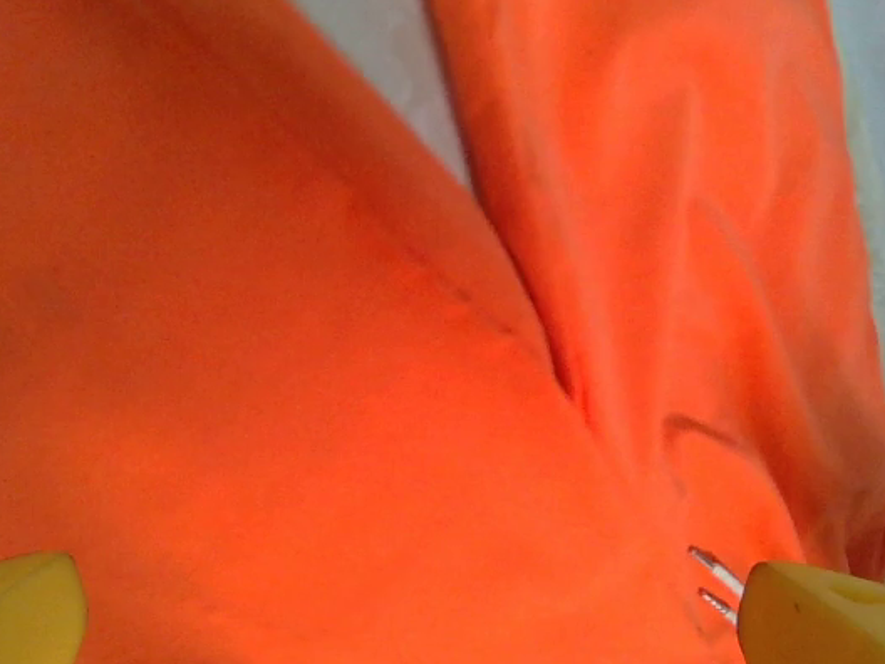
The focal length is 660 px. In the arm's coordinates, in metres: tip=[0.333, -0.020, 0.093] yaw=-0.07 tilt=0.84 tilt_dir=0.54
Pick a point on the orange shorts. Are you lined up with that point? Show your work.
Orange shorts: at (300, 363)
Going straight down, the gripper lands at: (185, 496)
Error right in the picture ≈ 0.030 m
Error up in the picture ≈ 0.030 m
Picture right, in the arm's axes = (cos(yaw), sin(yaw)) = (cos(-0.07), sin(-0.07)) = (0.998, -0.070)
Picture up, in the arm's axes = (-sin(yaw), cos(yaw)) = (0.070, 0.998)
Move = error right * picture right + error up * picture up = 0.030 * (0.998, -0.070) + 0.030 * (0.070, 0.998) = (0.032, 0.028) m
Goal = tip + move = (0.333, -0.020) + (0.032, 0.028) = (0.365, 0.008) m
Length of the move = sqrt(0.032^2 + 0.028^2) = 0.043 m
Lined up (within 0.02 m)? 0.043 >= 0.02, so no
